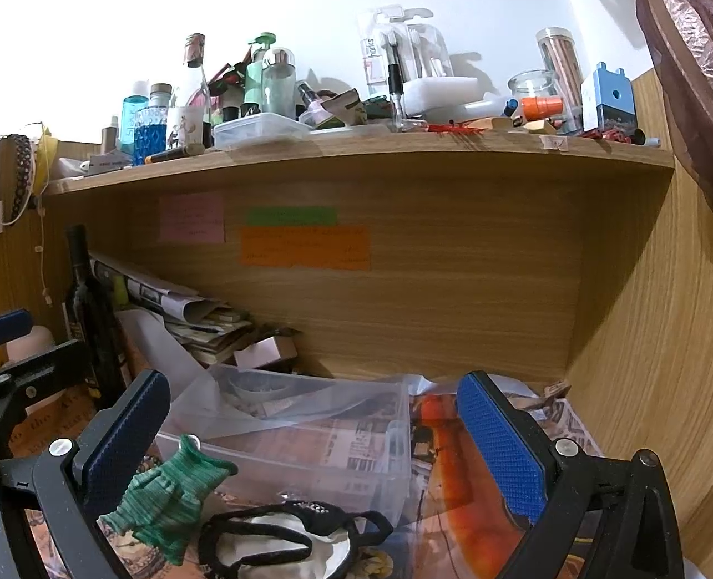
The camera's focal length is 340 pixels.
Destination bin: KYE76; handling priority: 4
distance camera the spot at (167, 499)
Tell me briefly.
Approximately 19.0 cm.
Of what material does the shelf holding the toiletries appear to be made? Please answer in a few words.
Light brown wood
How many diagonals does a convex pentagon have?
A convex pentagon has five diagonals.
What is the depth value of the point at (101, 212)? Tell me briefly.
Depth: 47.5 cm.
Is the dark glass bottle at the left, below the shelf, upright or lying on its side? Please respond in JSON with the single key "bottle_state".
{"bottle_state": "upright"}
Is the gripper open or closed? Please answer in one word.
Open
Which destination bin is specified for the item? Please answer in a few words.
Bin KYE76
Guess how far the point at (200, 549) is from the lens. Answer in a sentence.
Its depth is about 18.0 cm.
